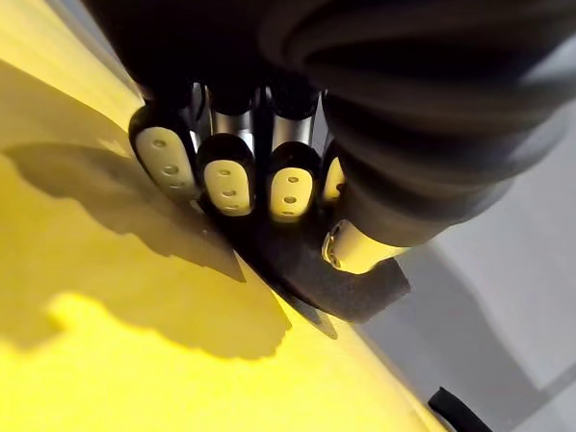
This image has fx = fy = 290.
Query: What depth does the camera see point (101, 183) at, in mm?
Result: roughly 84 millimeters
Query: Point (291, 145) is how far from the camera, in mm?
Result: roughly 94 millimeters
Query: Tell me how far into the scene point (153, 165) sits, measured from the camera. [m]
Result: roughly 0.09 meters
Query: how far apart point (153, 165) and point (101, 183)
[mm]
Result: roughly 15 millimeters
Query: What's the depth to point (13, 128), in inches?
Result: roughly 3 inches
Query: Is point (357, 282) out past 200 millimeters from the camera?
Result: no
